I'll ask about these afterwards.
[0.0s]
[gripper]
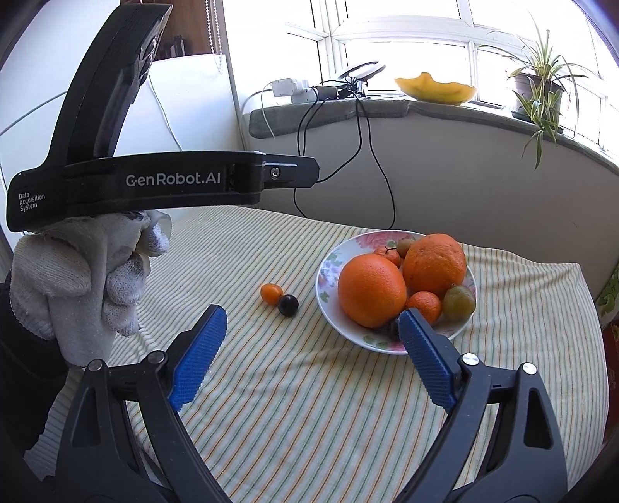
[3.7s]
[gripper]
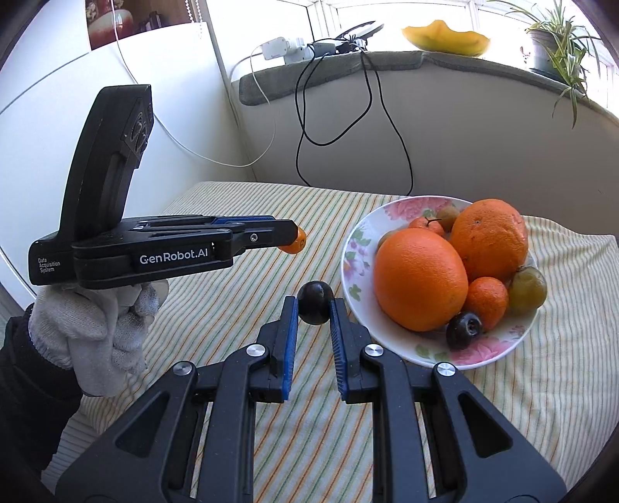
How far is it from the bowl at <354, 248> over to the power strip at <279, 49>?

493 millimeters

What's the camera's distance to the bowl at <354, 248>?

199 millimeters

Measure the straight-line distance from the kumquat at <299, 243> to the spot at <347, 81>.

366 millimeters

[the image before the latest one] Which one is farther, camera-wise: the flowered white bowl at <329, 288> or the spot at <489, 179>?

the spot at <489, 179>

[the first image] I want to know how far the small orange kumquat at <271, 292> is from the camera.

266 millimeters

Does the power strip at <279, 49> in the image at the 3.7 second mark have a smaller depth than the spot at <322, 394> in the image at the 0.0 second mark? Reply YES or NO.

NO

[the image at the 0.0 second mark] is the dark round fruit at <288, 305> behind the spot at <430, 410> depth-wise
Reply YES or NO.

YES

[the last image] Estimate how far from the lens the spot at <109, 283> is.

70 millimeters

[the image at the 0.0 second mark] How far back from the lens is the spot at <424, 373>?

78 millimeters

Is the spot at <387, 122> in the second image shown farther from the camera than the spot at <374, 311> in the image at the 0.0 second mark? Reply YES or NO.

YES

